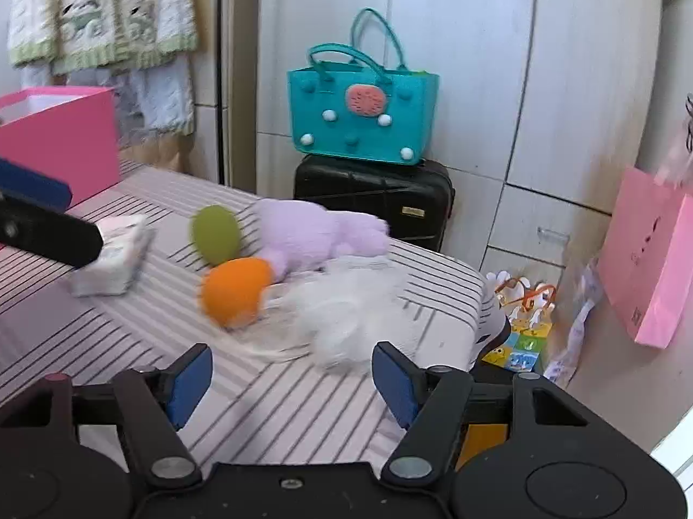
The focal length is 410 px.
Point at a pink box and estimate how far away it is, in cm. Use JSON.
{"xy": [57, 131], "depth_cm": 32.8}
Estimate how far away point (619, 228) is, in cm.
62.9
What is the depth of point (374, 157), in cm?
84.7
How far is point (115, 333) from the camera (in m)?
0.234
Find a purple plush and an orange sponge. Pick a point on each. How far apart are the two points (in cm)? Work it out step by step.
Purple plush: pixel (300, 234), depth ≈ 28.9 cm
Orange sponge: pixel (231, 290), depth ≈ 23.4 cm
Difference across the image ≈ 5.5 cm
Depth difference = 28.9 - 23.4 = 5.5 cm
Total distance = sqrt(difference across the image^2 + depth difference^2) = sqrt(5.5^2 + 5.5^2) = 7.8 cm
